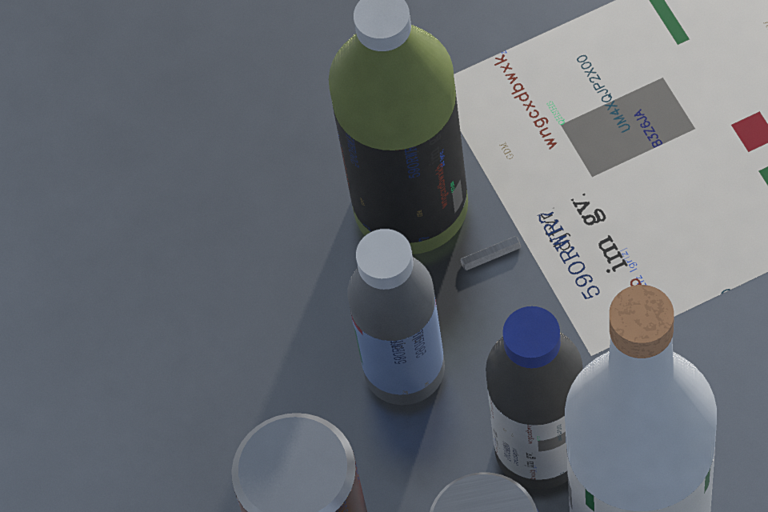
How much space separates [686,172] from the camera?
5.270 feet

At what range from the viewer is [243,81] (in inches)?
65.42

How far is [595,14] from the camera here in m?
1.66

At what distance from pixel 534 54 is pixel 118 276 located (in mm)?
291

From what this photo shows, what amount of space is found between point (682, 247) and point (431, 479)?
20.8cm

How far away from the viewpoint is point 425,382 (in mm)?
1533

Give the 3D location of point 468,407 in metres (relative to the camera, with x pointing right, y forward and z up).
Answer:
(0.049, 1.548, -0.088)

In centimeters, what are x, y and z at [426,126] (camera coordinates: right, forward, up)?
(2.4, 147.2, 7.2)

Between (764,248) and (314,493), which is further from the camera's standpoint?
(764,248)

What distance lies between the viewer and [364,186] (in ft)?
5.04

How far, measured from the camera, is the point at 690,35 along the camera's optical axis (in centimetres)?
165.0

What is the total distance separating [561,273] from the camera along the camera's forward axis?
1582 mm

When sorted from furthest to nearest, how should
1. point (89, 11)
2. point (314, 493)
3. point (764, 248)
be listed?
1. point (89, 11)
2. point (764, 248)
3. point (314, 493)

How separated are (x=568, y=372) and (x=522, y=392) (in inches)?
1.07

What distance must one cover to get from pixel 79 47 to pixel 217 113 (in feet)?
0.34

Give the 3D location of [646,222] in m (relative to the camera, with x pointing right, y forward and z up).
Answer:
(0.157, 1.593, 0.020)

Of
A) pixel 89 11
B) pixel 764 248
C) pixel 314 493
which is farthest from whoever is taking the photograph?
pixel 89 11

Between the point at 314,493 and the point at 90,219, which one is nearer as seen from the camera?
the point at 314,493

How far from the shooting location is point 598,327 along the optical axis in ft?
5.13

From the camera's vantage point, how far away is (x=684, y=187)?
160.2 centimetres

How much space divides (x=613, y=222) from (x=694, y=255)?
53 mm

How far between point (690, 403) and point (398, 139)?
0.854ft

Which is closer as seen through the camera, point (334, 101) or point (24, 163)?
point (334, 101)
